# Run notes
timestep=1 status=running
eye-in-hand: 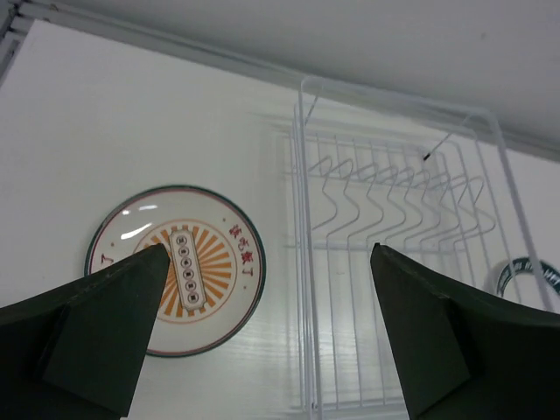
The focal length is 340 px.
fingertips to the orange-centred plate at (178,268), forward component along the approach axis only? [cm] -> 12.9 cm.
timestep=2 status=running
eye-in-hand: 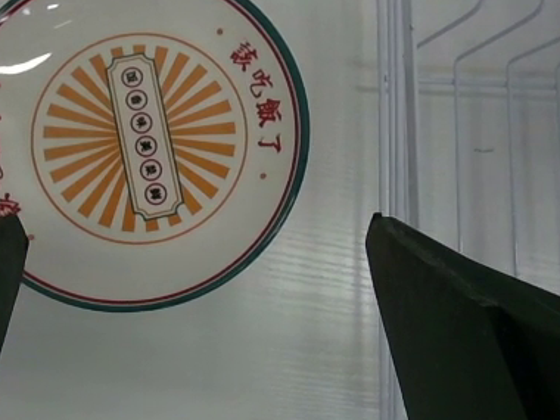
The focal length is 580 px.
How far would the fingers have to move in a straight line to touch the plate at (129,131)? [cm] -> 19.5 cm.
